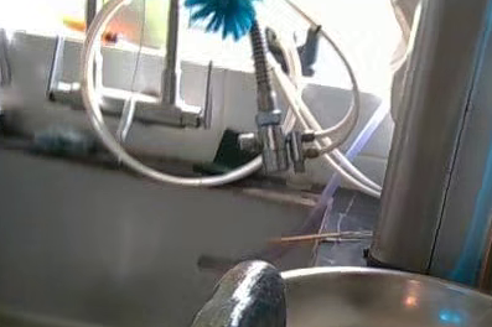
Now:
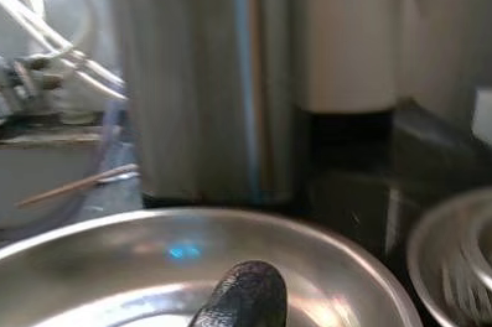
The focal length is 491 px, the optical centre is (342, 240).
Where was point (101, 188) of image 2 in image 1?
[327, 246]
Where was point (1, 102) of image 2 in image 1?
[274, 159]
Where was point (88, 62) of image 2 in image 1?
[337, 143]
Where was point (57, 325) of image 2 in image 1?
out of view
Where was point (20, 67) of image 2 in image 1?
[295, 138]
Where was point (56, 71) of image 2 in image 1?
[317, 145]
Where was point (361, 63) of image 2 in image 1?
out of view
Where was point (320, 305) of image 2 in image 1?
out of view
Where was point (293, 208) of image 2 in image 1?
out of view
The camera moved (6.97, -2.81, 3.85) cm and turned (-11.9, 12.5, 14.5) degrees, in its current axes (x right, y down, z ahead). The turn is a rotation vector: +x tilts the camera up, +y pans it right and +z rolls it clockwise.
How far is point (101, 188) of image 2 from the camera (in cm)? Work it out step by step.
In image 1: (327, 246)
Lens distortion: small
Corrected for the turn = (327, 246) rotated by (11.9, -12.5, -14.5) degrees = (206, 160)
Parallax in x = 206 - 101 = 105 px
Pixels from centre = 206 - 342 = -136 px
Depth = (focal length * move right - pixels from centre * move ahead) / parallax = (491 * 6.97 - (-136) * 3.85) / 105 = (3422.27 - (-523.6)) / 105 = 3945.87 / 105 = 37.6 cm
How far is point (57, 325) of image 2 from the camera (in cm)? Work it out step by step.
In image 1: out of view, so can't triangulate
Depth by eye ~ 22.2 cm
